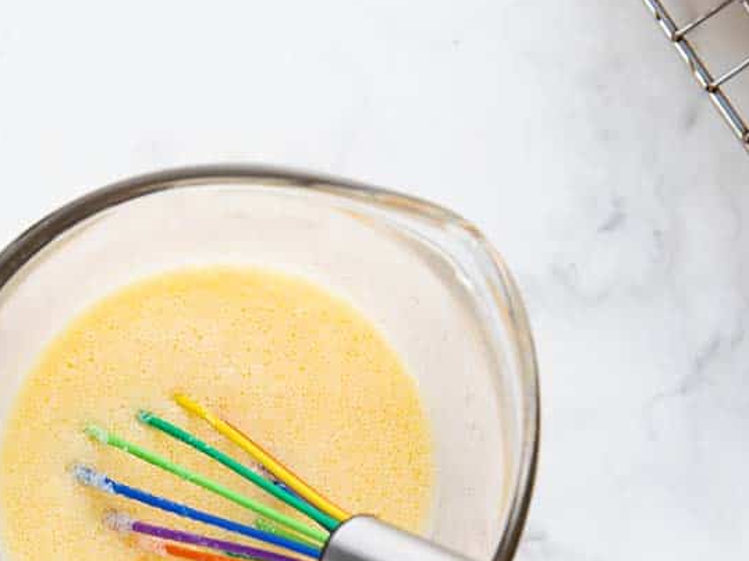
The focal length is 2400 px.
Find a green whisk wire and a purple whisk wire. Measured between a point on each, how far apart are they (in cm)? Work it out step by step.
Green whisk wire: pixel (206, 485), depth ≈ 49.6 cm
Purple whisk wire: pixel (205, 542), depth ≈ 49.9 cm
Offset in the image plane ≈ 1.2 cm
Depth offset = 49.9 - 49.6 = 0.3 cm
Distance = √(offset in the image plane² + depth offset²) = √(1.2² + 0.3²) = 1.2 cm
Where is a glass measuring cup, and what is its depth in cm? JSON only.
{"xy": [3, 341], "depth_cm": 50.9}
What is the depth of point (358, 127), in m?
0.559
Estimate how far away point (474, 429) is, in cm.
50.9
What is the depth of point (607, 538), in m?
0.553
